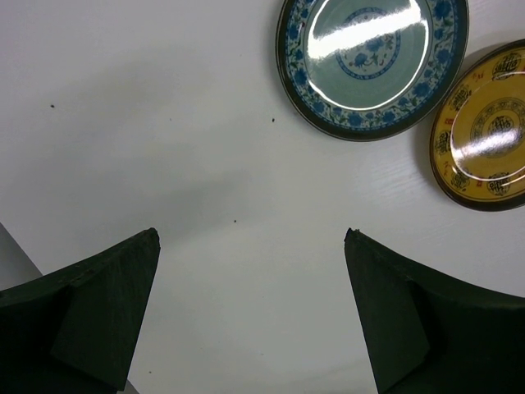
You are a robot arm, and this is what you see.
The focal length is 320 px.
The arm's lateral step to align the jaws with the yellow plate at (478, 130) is twenty centimetres right.
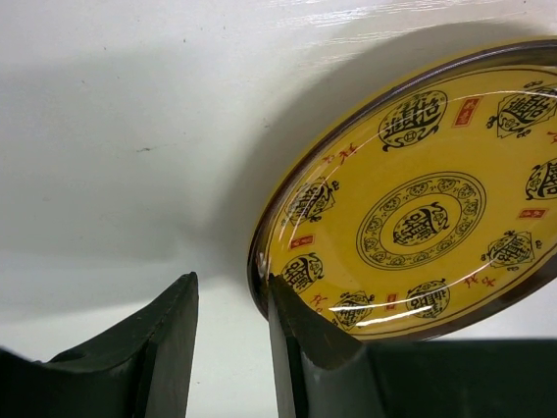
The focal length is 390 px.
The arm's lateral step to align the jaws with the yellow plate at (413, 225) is seven centimetres right.
